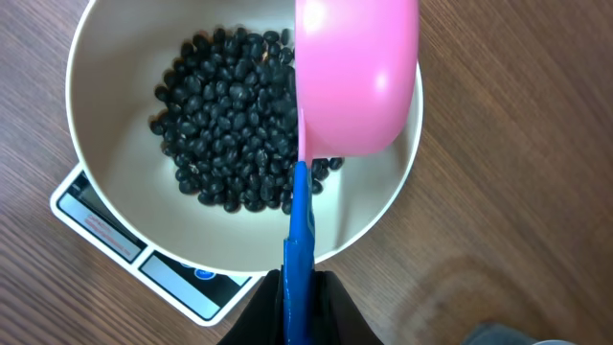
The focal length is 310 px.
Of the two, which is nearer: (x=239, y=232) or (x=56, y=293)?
(x=239, y=232)

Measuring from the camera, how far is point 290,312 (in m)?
0.070

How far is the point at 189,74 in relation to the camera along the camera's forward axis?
7.54 inches

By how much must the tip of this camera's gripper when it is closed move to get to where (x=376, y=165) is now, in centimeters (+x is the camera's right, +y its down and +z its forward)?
(4.3, -3.9, 8.7)

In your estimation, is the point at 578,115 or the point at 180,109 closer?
the point at 180,109

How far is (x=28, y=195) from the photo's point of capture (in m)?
0.231

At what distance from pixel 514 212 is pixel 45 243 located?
1.308ft

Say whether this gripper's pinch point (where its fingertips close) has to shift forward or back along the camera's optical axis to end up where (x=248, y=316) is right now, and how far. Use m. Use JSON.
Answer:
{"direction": "back", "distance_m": 0.029}

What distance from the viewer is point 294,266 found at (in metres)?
0.073

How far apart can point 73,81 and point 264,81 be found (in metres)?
0.099

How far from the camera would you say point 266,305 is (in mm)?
70

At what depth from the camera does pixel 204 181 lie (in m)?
0.195

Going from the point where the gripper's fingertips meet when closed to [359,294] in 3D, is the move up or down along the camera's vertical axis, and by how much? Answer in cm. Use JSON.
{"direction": "down", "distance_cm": 7.3}

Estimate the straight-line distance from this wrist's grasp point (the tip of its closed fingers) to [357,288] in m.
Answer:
0.196

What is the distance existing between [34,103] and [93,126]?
5.09 inches

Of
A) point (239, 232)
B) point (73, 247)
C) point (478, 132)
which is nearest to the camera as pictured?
point (239, 232)

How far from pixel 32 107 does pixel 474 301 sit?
403 mm

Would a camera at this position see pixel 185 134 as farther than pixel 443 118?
No

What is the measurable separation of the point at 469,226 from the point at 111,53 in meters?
0.299

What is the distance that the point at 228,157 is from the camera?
0.192 m

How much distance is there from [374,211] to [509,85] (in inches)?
8.34

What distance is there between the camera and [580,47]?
0.284m

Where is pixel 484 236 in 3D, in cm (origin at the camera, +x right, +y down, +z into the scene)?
(16.7, 5.9, 28.5)

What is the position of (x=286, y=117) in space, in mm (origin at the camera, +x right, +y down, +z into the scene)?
(-10, -34, 195)

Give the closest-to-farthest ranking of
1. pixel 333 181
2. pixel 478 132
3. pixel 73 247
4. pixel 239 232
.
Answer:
1. pixel 239 232
2. pixel 333 181
3. pixel 73 247
4. pixel 478 132

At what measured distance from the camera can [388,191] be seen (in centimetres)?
16.3

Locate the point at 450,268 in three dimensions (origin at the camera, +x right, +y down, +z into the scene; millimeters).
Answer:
(135, 89, 283)
